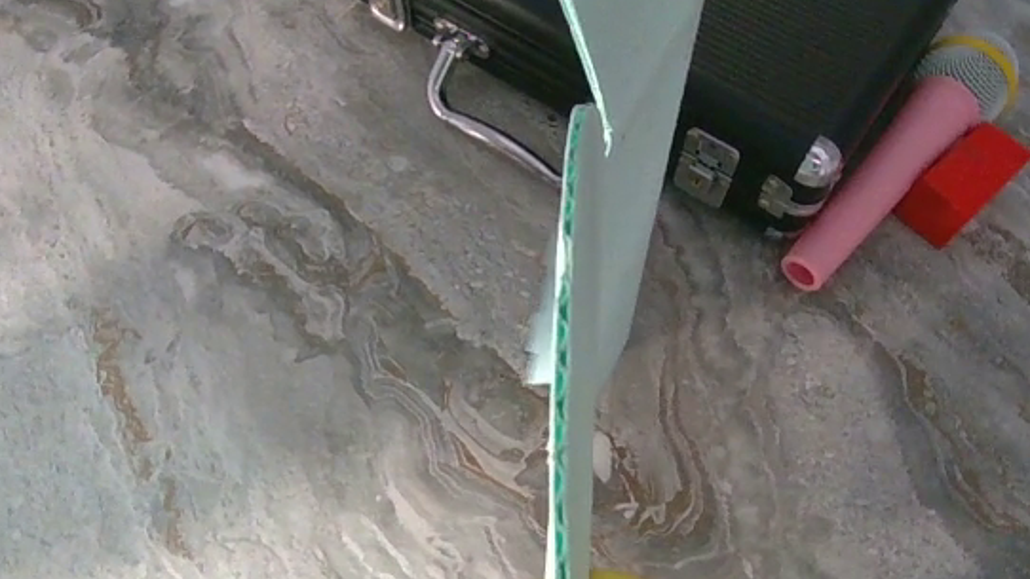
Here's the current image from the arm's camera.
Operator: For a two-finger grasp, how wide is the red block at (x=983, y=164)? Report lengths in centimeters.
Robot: 3.0
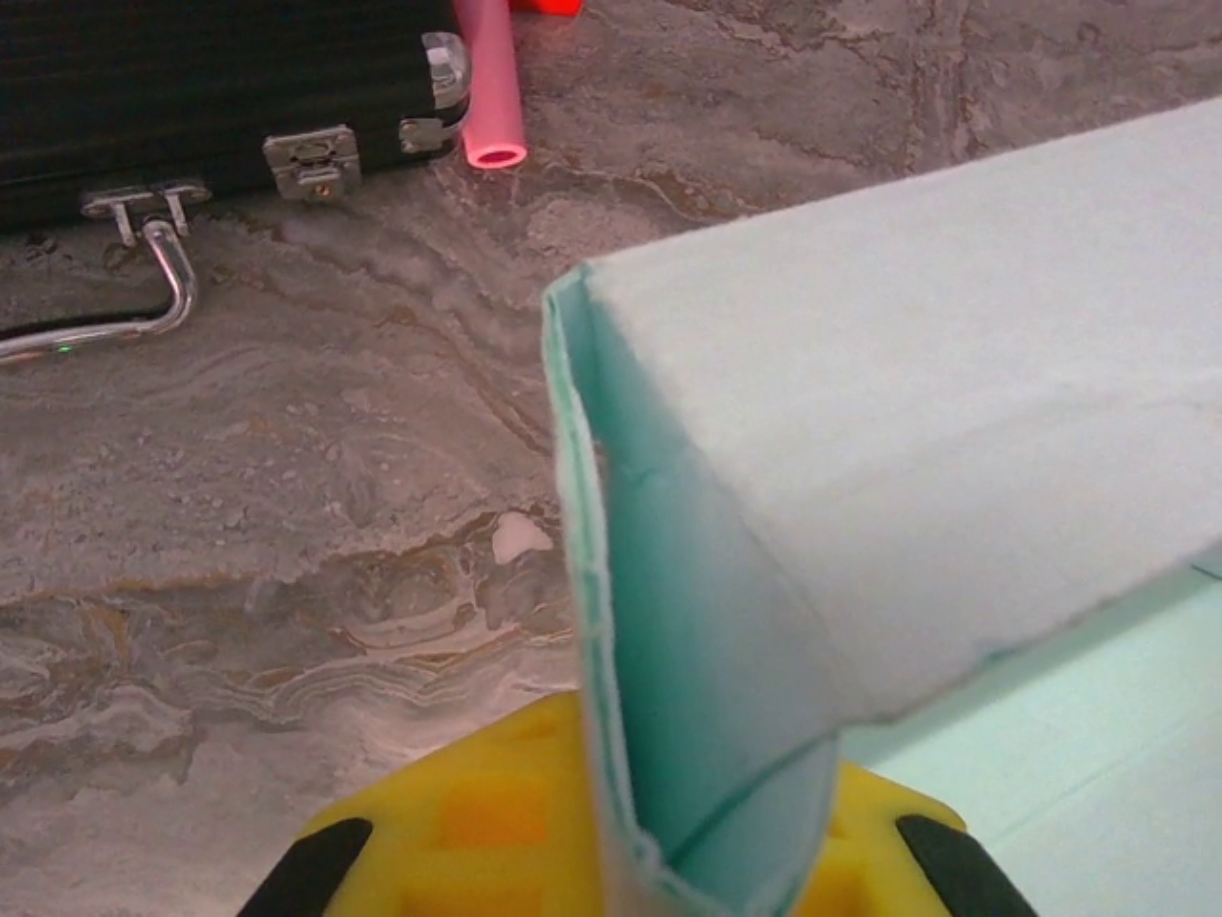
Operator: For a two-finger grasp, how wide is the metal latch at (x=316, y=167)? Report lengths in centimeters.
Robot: 2.6
